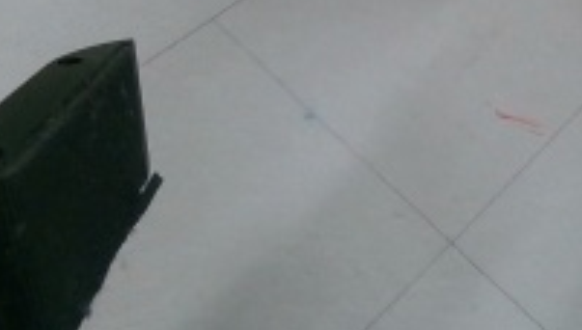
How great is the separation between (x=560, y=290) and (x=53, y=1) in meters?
0.158

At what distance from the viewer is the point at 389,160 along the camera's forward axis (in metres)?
0.163

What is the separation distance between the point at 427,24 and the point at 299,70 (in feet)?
0.137

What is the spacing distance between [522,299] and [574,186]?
3.5 centimetres

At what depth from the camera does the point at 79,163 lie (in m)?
0.087

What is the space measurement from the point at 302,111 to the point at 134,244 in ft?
0.179

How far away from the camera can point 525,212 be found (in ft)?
0.513

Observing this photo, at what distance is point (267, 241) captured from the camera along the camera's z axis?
0.501ft

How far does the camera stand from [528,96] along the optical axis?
0.564ft

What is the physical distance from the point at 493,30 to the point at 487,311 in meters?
0.085

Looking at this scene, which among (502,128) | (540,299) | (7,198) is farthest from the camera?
(502,128)

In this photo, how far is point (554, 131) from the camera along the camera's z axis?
16.7 centimetres

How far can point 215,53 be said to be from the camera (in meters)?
0.177

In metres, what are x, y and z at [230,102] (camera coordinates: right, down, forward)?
(-0.016, -0.017, 0.170)

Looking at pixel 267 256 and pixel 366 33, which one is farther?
pixel 366 33

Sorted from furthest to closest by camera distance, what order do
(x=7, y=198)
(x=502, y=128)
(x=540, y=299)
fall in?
(x=502, y=128) > (x=540, y=299) > (x=7, y=198)

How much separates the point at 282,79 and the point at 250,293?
6.0 cm

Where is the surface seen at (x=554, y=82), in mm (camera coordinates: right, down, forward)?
(76, -24, 174)

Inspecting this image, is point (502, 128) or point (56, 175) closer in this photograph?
point (56, 175)

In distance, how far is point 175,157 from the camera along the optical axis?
0.533 feet

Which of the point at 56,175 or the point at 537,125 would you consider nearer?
the point at 56,175

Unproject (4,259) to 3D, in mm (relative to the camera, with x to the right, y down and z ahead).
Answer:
(-33, 11, 76)

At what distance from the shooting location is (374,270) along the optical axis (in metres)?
0.150
